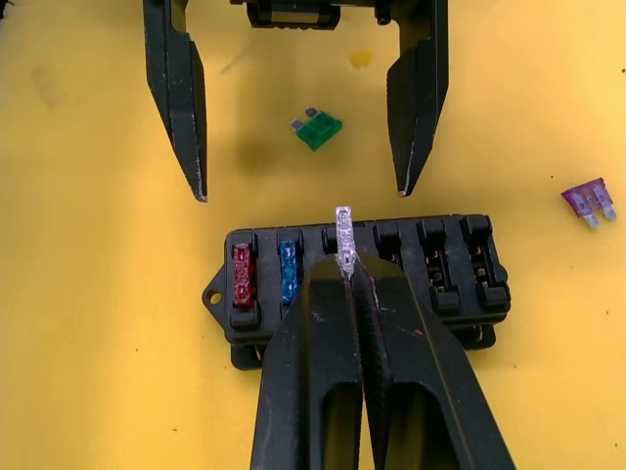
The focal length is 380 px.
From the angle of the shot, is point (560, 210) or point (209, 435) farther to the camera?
point (560, 210)

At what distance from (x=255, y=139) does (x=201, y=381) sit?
0.103 meters

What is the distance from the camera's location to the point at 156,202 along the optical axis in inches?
6.25

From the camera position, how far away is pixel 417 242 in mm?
128

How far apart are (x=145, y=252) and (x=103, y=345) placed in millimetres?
37

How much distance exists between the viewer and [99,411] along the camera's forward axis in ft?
0.420

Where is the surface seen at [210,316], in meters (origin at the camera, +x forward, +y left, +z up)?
(0.142, 0.037, -0.030)

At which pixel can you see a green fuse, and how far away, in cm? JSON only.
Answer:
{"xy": [318, 128], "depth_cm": 17.5}

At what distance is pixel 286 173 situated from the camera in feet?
0.551

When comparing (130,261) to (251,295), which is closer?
(251,295)

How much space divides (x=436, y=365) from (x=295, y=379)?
0.023 metres

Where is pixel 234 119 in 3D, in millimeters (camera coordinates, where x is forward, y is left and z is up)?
(177, 35, 53)

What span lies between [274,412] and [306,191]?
0.117 m

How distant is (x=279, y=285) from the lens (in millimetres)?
124

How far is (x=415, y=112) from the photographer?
0.440 ft

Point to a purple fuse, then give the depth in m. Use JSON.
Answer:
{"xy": [589, 203], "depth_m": 0.163}

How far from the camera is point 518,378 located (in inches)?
5.48

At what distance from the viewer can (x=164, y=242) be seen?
15.2 cm

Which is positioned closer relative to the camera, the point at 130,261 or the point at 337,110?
the point at 130,261
